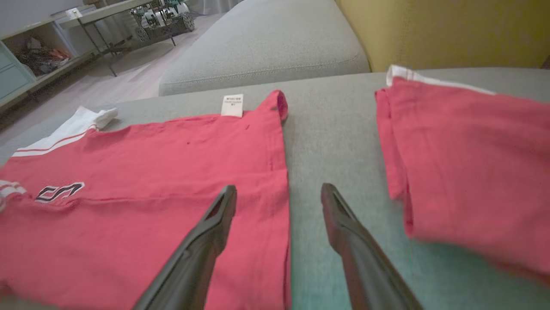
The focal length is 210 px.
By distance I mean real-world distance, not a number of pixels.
[request] How far are the spot at x=221, y=267 and the spot at x=334, y=99 from each other? Roughly is fine.
[reply] 22 cm.
[request] Which lies at a shorter distance from the camera: the spot at x=59, y=207 or the spot at x=491, y=47?
[reply] The spot at x=59, y=207.
[request] Need depth of the spot at x=285, y=228 from the camera. Roughly is fine.
[reply] 15 cm.
[request] Check if the spot at x=221, y=267 is closer to camera than the spot at x=334, y=99. Write 1 for yes and 0 for no.
[reply] 1
